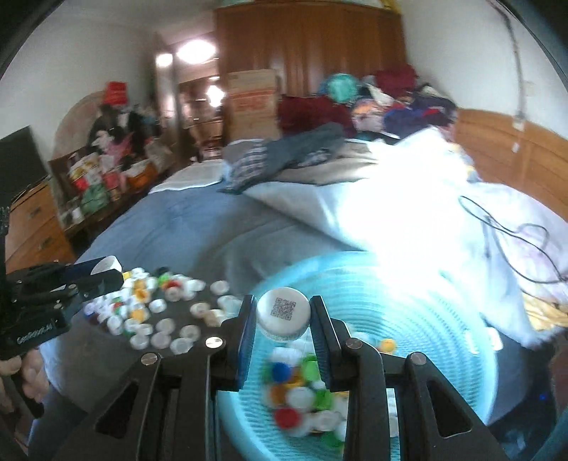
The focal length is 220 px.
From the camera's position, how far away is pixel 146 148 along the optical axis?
1.62m

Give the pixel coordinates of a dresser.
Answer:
(32,227)

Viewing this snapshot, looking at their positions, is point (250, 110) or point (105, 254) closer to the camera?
point (105, 254)

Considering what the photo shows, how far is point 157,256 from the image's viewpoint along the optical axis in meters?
0.53

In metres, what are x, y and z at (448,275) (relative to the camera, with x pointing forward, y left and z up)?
(0.367, -0.367, -0.065)

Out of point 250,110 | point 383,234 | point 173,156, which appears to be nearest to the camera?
point 383,234

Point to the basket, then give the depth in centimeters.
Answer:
(426, 319), 28.6 centimeters

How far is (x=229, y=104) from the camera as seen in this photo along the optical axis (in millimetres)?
1516

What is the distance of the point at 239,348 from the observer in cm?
7.7

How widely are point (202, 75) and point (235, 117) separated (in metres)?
1.83

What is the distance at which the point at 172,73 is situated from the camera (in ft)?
6.10

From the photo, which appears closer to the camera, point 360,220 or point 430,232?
point 430,232

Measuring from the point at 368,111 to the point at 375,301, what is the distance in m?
1.64

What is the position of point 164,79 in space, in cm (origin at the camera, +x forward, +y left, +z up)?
(169.1, 130.8, 189.7)

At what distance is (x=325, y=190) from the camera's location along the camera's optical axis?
0.72m

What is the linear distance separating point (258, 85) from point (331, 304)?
1790 millimetres

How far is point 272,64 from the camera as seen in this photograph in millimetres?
1557

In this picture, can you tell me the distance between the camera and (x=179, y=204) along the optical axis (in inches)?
32.44

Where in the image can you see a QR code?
(284, 311)

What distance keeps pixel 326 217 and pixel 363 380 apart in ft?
1.92
